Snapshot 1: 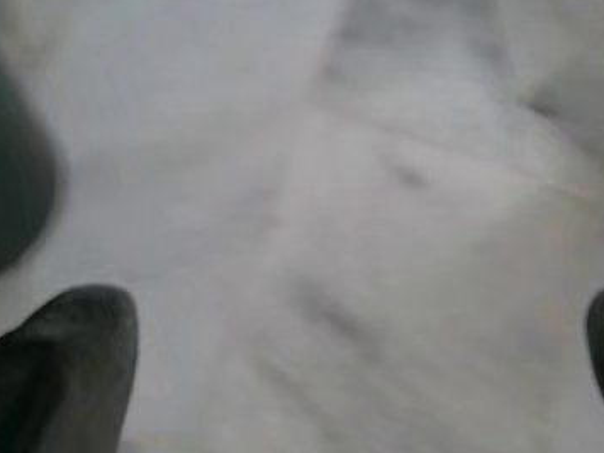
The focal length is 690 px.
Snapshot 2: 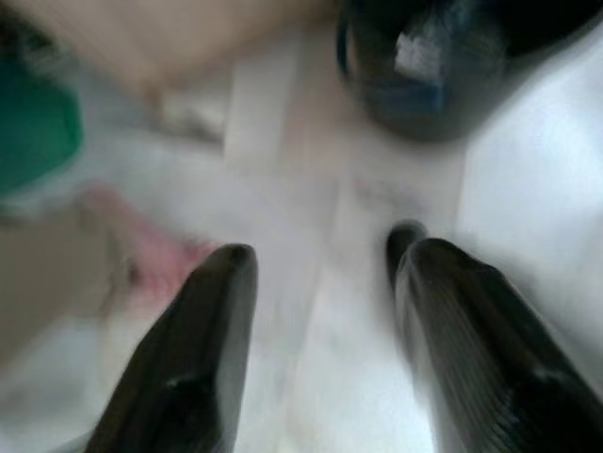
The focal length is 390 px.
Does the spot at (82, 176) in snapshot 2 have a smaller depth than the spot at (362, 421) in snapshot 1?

Nope.

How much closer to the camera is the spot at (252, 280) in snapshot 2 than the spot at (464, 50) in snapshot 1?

0.687 meters.

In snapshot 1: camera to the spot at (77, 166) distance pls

0.738 meters.

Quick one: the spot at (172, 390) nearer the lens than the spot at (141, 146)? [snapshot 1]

Yep.

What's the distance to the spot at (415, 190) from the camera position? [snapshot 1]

0.717 meters.

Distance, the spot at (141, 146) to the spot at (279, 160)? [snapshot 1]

0.152 meters.

